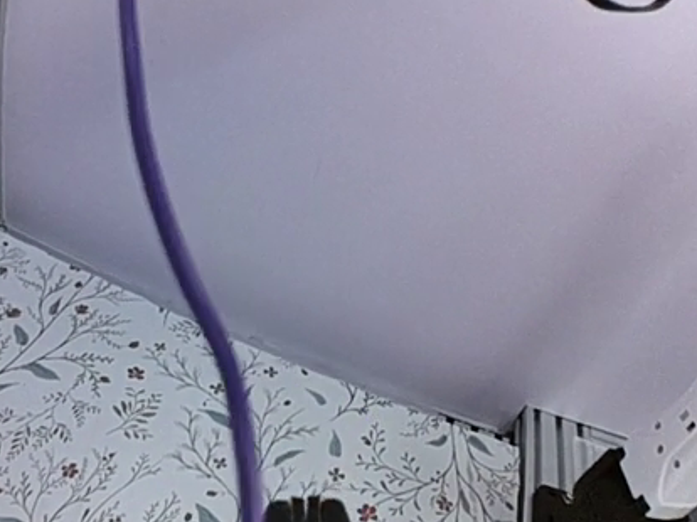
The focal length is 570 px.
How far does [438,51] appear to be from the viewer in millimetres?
474

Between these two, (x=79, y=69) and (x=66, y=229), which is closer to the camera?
(x=79, y=69)

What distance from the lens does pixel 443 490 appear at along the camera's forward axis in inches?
19.87

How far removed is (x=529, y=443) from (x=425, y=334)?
0.552 feet

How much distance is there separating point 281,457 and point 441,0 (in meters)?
0.421

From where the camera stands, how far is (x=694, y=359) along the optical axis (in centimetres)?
56.3

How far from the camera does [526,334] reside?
0.589 meters

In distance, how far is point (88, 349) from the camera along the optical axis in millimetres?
516

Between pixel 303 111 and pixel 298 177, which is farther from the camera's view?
pixel 298 177

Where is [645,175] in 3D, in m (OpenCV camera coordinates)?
(0.279, -0.076, 0.485)

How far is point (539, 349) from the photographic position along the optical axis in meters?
0.596

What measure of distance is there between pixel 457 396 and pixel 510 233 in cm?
21.4

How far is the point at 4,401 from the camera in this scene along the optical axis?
43.1cm

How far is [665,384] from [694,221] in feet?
0.664

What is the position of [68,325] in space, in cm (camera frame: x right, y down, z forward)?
(-28.2, 6.8, 53.1)

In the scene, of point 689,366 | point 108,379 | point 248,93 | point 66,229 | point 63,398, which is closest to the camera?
point 63,398

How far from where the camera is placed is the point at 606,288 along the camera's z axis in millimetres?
547

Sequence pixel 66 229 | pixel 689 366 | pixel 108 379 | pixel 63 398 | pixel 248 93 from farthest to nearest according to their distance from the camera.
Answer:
pixel 66 229 → pixel 689 366 → pixel 248 93 → pixel 108 379 → pixel 63 398

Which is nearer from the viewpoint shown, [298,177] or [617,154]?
[617,154]

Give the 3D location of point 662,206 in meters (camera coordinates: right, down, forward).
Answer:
(0.302, -0.049, 0.495)

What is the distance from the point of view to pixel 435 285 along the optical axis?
0.584m

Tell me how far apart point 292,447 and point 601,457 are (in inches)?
10.49
